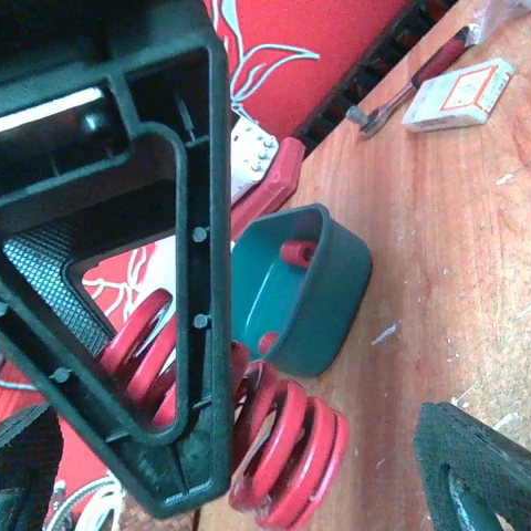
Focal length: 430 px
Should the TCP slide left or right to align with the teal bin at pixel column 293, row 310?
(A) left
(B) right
B
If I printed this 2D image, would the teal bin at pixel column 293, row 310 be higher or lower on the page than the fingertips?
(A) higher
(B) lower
A
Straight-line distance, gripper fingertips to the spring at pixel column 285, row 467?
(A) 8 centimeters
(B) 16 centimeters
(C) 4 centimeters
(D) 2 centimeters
D
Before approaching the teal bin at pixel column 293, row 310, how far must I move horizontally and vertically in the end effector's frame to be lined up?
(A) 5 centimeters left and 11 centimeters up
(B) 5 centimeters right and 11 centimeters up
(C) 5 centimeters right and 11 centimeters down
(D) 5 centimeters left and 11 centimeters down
C
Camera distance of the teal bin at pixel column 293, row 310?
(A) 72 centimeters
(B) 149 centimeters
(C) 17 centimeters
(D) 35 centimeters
D
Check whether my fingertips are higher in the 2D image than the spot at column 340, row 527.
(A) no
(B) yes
B
